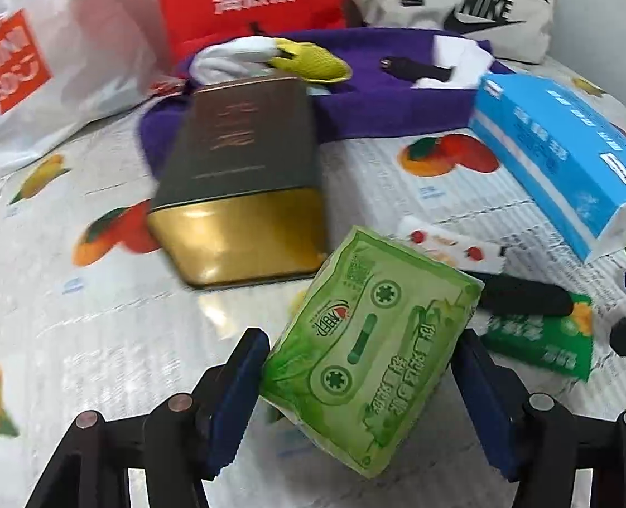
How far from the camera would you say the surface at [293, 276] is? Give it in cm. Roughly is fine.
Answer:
18
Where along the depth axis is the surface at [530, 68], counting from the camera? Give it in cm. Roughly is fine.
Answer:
39
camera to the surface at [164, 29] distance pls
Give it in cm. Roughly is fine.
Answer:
34
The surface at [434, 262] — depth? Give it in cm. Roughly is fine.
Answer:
11
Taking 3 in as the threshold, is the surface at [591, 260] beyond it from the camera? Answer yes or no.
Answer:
yes
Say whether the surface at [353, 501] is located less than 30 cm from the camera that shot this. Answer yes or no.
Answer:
yes
